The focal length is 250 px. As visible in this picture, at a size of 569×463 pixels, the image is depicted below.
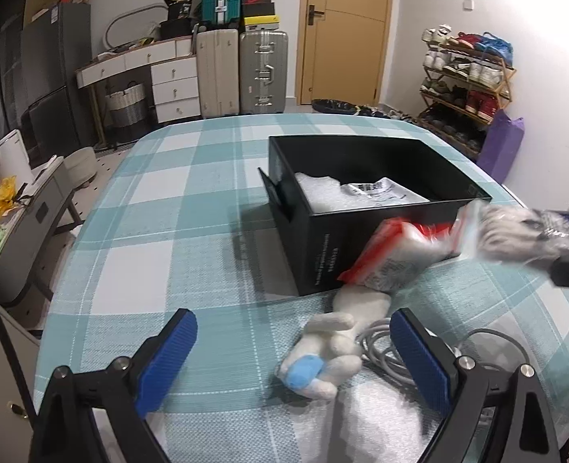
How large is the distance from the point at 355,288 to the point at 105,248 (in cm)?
23.2

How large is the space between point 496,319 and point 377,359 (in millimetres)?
133

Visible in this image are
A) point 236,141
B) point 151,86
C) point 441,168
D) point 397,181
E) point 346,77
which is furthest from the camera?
point 346,77

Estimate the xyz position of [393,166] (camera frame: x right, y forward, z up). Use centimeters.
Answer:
(12.5, 26.0, 7.6)

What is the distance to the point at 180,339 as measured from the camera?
0.093 metres

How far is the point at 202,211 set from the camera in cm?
24.7

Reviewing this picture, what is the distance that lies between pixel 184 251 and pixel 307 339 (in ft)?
0.433

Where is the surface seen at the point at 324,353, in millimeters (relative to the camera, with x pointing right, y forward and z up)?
(21, 121, -65)

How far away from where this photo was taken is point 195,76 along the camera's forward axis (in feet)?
4.747

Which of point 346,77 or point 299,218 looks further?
point 346,77

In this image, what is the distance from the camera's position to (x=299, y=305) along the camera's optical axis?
17.1 centimetres

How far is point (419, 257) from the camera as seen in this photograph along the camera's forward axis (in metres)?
0.135

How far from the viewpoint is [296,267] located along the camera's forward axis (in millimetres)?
170

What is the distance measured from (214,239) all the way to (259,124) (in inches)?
12.85

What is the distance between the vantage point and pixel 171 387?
0.391ft

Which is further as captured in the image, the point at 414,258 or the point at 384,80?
the point at 384,80

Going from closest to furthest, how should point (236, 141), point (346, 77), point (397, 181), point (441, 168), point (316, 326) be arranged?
point (316, 326) < point (441, 168) < point (397, 181) < point (236, 141) < point (346, 77)

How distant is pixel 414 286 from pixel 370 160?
14.0 cm

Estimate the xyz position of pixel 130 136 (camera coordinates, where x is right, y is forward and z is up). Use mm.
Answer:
(-1212, 1576, 752)

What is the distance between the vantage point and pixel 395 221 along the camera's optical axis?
0.467 ft

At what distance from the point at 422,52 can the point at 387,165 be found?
2.247m

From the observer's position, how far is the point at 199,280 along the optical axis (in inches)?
7.21

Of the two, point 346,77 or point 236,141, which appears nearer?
point 236,141
